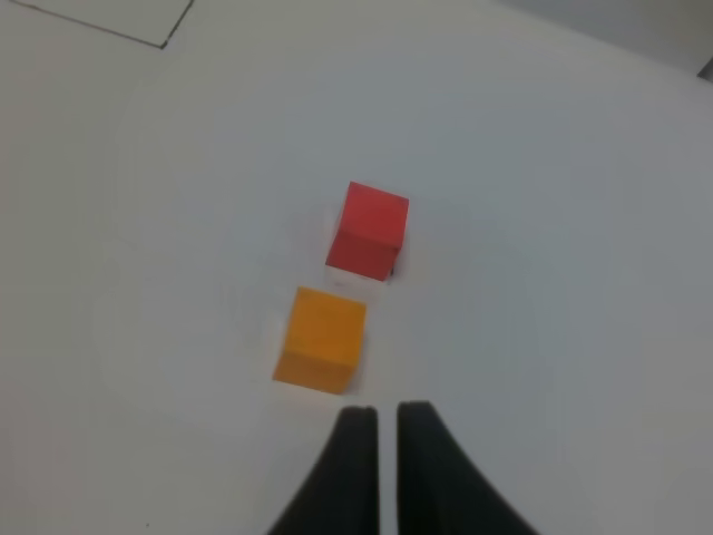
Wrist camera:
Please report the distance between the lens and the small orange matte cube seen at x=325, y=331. Its depth is about 35.6 centimetres.
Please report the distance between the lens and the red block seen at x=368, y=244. Its depth is about 40.5 centimetres.
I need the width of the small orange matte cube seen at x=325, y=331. About 3.9 centimetres, judging by the image.
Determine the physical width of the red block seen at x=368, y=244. Approximately 4.0 centimetres.
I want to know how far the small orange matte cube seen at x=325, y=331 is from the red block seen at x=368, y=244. Around 7.2 centimetres.
